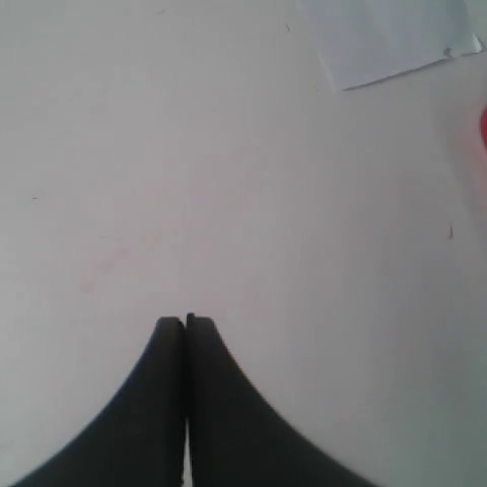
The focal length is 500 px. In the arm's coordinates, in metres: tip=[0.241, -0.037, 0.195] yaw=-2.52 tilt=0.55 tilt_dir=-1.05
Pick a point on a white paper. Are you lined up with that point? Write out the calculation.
White paper: pixel (371, 40)
Going straight down, the gripper lands at: (160, 330)
Error right in the picture ≈ 0.144 m
Error up in the picture ≈ 0.196 m
Picture right, in the arm's axes = (cos(yaw), sin(yaw)) = (cos(-2.52), sin(-2.52)) = (-0.813, -0.582)
Picture up, in the arm's axes = (-sin(yaw), cos(yaw)) = (0.582, -0.813)
Move = error right × picture right + error up × picture up = 0.144 × (-0.813, -0.582) + 0.196 × (0.582, -0.813) = (-0.003, -0.243) m
New position = tip + move = (0.241, -0.037) + (-0.003, -0.243) = (0.238, -0.280) m
Length of the move = √((-0.003)² + (-0.243)²) = 0.243 m
Lined up (within 0.02 m)? 0.243 ≥ 0.02, so no
